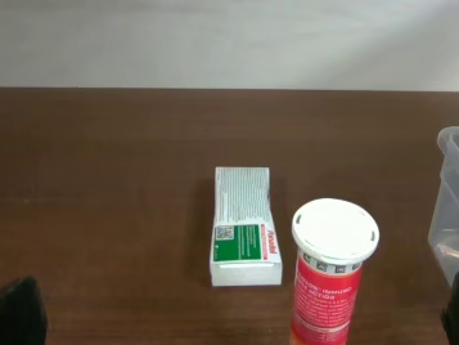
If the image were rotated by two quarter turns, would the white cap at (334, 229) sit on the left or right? left
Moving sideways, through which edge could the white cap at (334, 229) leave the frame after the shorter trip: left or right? right
